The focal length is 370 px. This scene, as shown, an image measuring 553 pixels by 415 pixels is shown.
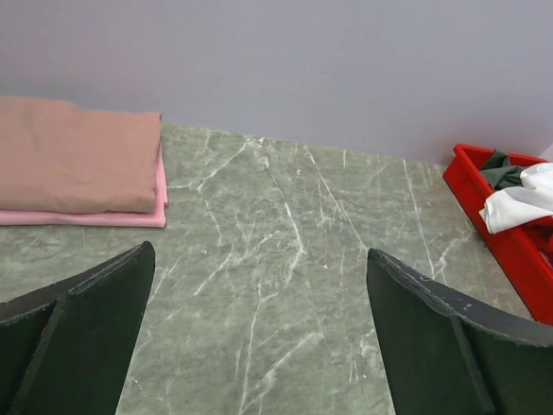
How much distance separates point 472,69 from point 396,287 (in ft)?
2.316

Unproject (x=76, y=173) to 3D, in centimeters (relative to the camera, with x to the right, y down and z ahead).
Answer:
(-25.0, -4.2, 45.7)

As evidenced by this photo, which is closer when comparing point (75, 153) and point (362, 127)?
point (75, 153)

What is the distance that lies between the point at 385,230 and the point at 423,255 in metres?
0.077

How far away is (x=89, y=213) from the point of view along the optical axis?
45.2cm

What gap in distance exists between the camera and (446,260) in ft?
2.100

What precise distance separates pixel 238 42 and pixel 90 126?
0.254m

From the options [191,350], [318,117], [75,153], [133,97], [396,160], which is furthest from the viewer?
[396,160]

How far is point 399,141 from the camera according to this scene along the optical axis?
2.566ft

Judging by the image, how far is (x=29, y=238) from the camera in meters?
0.431

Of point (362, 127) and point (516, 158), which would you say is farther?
point (516, 158)

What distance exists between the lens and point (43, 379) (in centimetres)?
7.9

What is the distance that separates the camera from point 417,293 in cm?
9.7

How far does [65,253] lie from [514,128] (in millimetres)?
891

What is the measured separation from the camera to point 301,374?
1.394 ft

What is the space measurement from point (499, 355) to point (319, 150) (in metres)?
0.695

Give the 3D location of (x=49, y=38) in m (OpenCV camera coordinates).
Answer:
(-0.322, -0.240, 0.520)

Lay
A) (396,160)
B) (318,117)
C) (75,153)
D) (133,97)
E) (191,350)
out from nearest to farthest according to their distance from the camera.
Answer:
(191,350), (75,153), (133,97), (318,117), (396,160)

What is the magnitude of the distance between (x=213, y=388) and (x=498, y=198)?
1.876 feet

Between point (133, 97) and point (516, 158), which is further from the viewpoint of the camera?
point (516, 158)

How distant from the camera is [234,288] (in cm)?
47.3

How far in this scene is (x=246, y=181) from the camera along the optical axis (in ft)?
2.010

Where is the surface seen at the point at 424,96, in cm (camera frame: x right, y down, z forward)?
(28.3, -21.0, 70.5)
